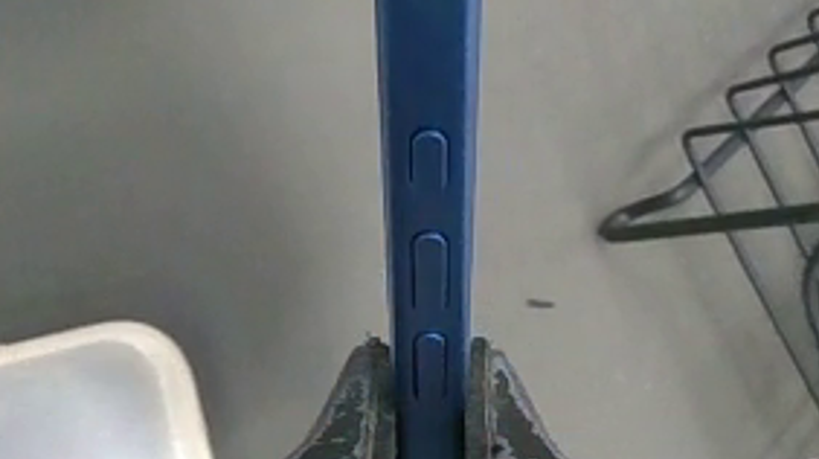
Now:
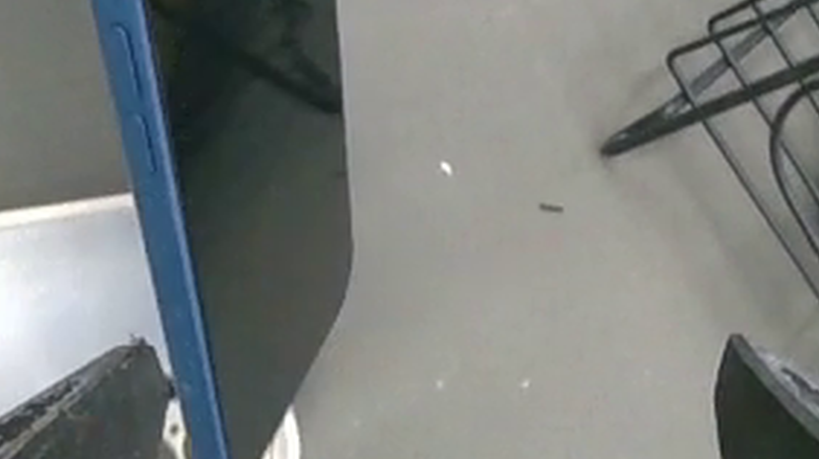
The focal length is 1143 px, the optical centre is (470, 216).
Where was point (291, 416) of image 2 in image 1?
out of view
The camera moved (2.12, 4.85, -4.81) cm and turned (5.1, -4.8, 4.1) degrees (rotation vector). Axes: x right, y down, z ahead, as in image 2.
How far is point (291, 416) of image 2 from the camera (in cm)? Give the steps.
Match in image 1: out of view, so can't triangulate
Depth by eye ~ 26.8 cm
